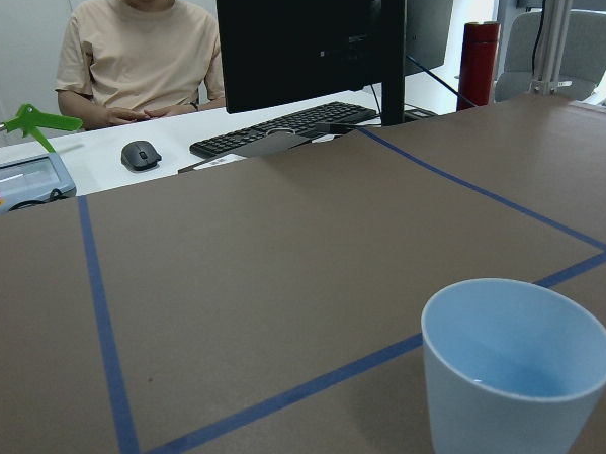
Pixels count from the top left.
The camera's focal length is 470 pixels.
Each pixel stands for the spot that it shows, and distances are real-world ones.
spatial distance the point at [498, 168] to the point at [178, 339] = 17 inches
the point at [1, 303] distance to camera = 15 inches
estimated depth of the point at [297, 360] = 12 inches
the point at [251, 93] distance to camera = 29 inches
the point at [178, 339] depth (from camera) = 13 inches
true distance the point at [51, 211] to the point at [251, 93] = 14 inches
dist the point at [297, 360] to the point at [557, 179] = 16 inches
